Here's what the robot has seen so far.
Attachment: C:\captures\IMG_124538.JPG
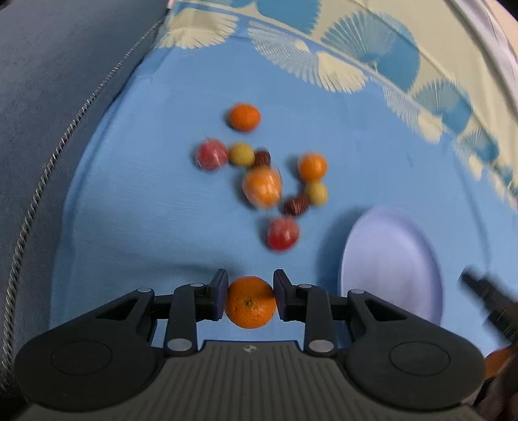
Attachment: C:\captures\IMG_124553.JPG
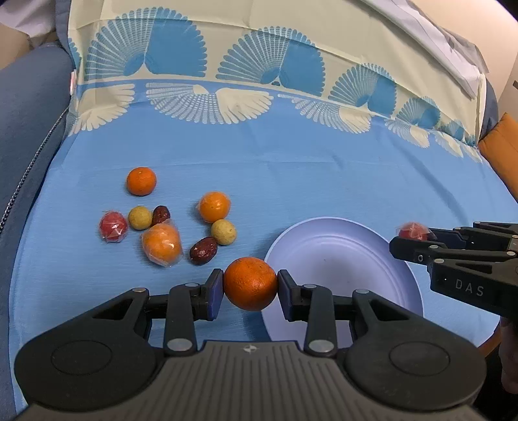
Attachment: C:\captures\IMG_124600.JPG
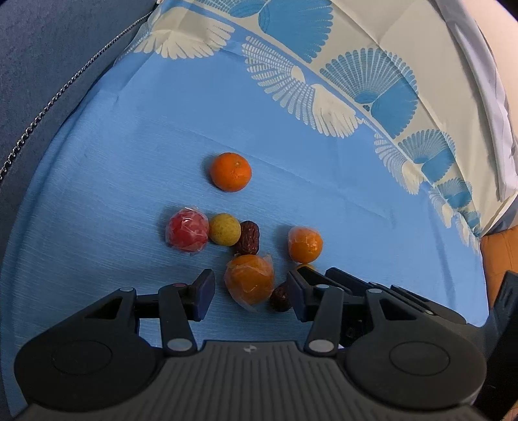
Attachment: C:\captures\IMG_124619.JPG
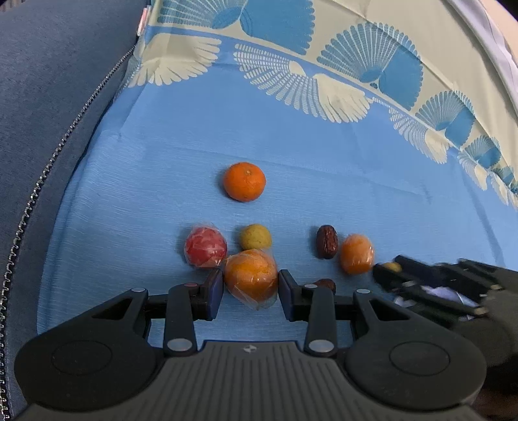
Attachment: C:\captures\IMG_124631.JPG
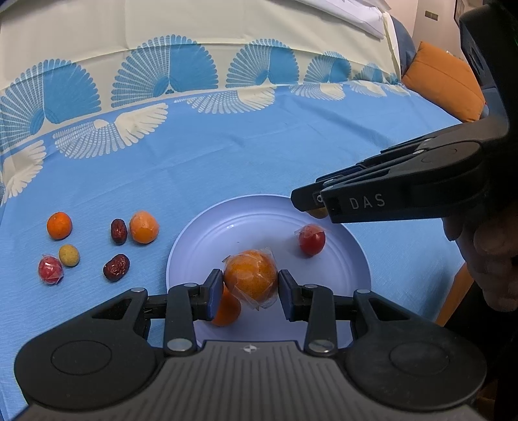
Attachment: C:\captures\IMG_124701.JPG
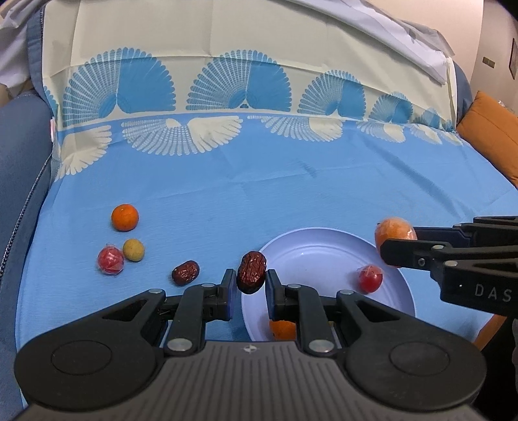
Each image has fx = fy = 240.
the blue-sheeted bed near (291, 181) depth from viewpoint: 40.3 cm
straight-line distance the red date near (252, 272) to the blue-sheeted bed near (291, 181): 27.8 cm
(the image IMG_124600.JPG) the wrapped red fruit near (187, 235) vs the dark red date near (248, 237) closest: the wrapped red fruit
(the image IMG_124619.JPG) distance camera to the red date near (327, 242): 21.4 cm
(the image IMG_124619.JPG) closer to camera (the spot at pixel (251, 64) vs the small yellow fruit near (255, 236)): the small yellow fruit near (255, 236)
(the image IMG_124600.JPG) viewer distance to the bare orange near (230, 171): 20.8 cm
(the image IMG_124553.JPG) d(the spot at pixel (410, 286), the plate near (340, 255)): 10.2 cm
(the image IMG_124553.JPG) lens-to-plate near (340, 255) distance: 27.1 cm
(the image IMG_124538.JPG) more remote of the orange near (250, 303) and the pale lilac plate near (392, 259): the pale lilac plate
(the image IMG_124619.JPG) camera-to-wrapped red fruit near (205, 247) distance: 16.9 cm
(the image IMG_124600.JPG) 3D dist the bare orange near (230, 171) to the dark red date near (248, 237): 5.9 cm
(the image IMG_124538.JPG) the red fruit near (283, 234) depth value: 21.6 cm
